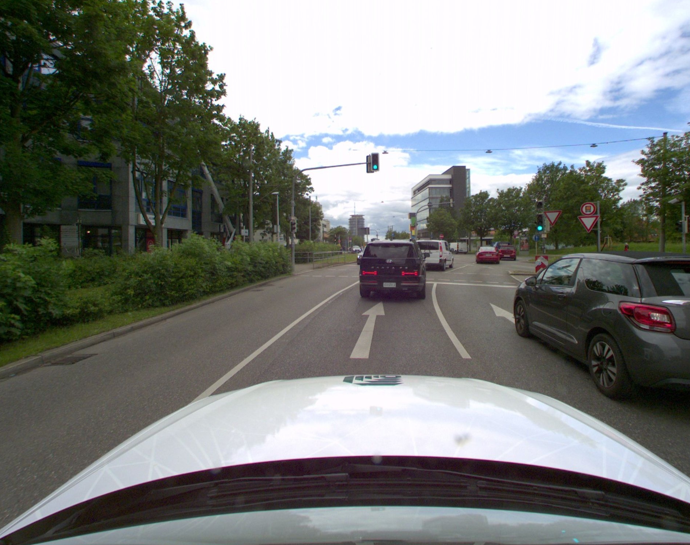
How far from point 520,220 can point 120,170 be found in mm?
44385

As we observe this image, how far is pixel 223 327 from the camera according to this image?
7.36 meters

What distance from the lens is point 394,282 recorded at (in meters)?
9.30

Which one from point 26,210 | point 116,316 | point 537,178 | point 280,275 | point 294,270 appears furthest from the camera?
point 537,178

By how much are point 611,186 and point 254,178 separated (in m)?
35.9

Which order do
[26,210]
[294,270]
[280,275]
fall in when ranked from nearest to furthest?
[26,210] < [280,275] < [294,270]

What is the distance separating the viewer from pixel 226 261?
12770 millimetres

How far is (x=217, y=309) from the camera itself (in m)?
9.75

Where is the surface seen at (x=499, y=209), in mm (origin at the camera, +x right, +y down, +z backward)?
(21924, -8769, -48409)

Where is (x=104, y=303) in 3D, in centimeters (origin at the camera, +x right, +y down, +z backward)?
(-494, 61, -776)

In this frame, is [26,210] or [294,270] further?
[294,270]

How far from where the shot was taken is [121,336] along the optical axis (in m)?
7.26

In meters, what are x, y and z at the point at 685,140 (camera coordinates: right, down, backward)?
(25.44, -9.70, -24.17)

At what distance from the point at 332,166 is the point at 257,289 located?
9.21 metres

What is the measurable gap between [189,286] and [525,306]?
834cm

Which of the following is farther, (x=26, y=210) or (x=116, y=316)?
(x=26, y=210)

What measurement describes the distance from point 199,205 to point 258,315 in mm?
29616

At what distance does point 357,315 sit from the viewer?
797 cm

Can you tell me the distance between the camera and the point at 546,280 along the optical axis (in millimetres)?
4954

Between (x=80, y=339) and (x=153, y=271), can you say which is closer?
(x=80, y=339)

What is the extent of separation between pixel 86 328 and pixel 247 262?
6718mm

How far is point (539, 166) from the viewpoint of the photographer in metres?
52.1

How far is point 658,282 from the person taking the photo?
3.09m
